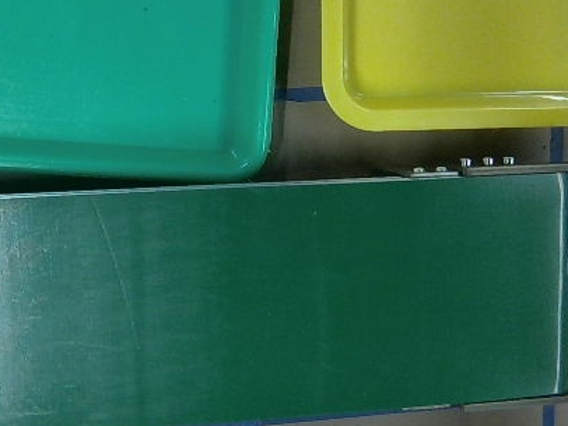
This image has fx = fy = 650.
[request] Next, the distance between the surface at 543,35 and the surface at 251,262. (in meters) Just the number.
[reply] 0.271
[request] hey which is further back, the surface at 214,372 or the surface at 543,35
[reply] surface at 543,35
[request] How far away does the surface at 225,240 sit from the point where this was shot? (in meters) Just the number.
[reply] 0.397
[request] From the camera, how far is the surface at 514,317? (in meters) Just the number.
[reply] 0.428
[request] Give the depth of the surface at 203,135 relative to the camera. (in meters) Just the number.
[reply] 0.451
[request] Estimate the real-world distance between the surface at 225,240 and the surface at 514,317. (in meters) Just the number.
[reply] 0.196
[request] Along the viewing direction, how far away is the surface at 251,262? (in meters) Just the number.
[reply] 0.401
